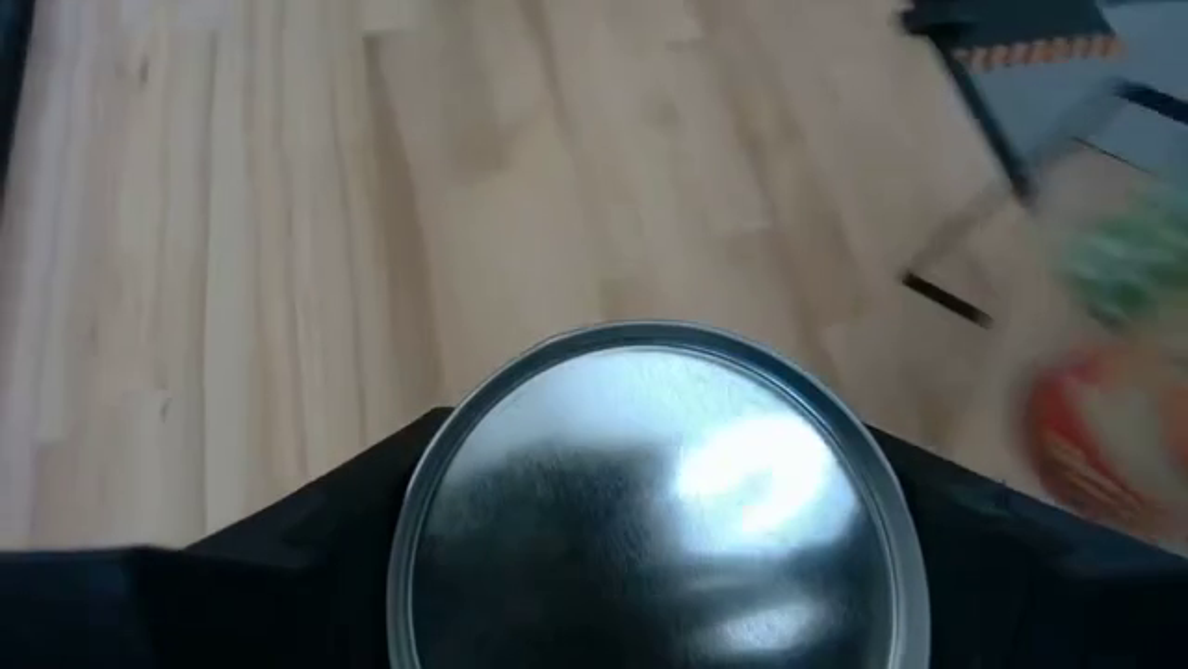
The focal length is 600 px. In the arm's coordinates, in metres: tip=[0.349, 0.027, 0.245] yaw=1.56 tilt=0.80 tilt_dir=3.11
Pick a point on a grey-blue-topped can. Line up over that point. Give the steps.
Grey-blue-topped can: pixel (658, 519)
Going straight down, the gripper lands at: (653, 445)
Error right in the picture ≈ -0.001 m
Error up in the picture ≈ -0.016 m
Picture right, in the arm's axes = (cos(yaw), sin(yaw)) = (cos(1.56), sin(1.56)) = (0.011, 1.000)
Picture up, in the arm's axes = (-sin(yaw), cos(yaw)) = (-1.000, 0.011)
Move = error right × picture right + error up × picture up = -0.001 × (0.011, 1.000) + (-0.016) × (-1.000, 0.011) = (0.016, -0.001) m
Target = tip + move = (0.349, 0.027) + (0.016, -0.001) = (0.365, 0.026) m
Distance to move = √(0.016² + (-0.001)²) = 0.016 m
Lined up already (within 0.02 m)? 0.016 < 0.02, so yes
